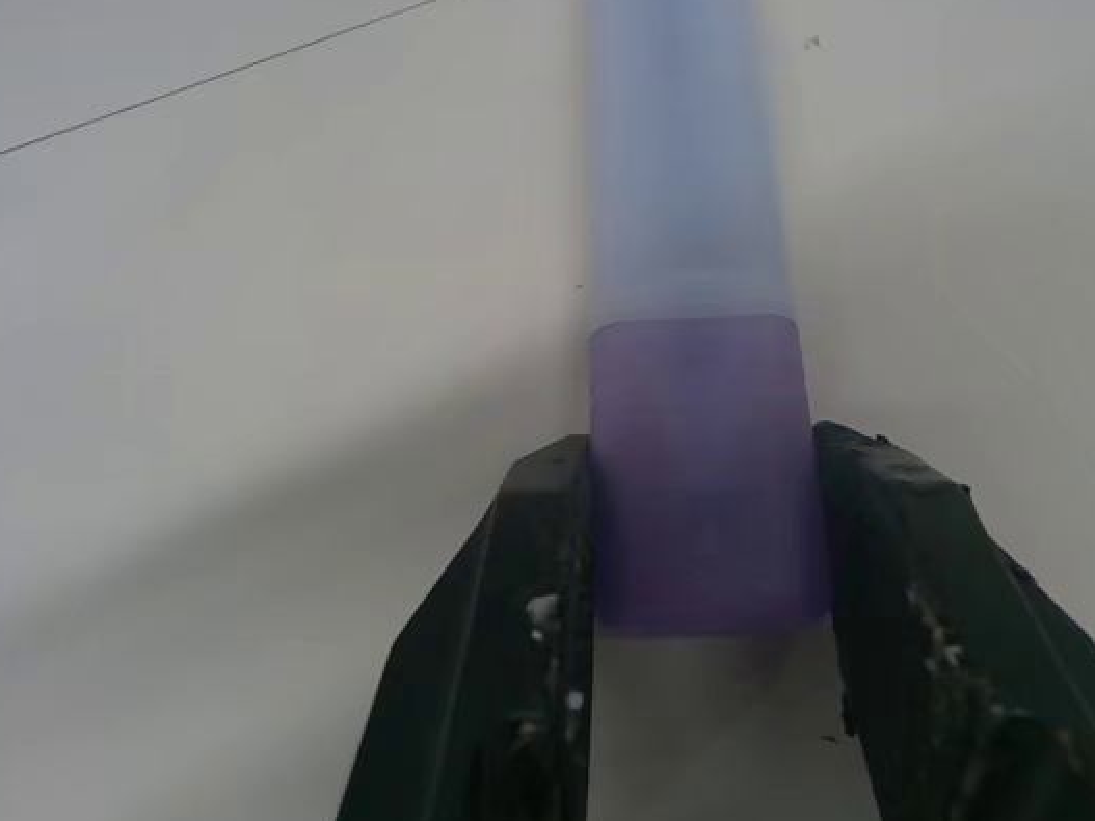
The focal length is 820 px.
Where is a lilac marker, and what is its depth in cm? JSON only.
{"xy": [707, 524], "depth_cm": 9.2}
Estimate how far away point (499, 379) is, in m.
0.114
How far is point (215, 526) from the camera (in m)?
0.115
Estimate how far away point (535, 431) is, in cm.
10.9
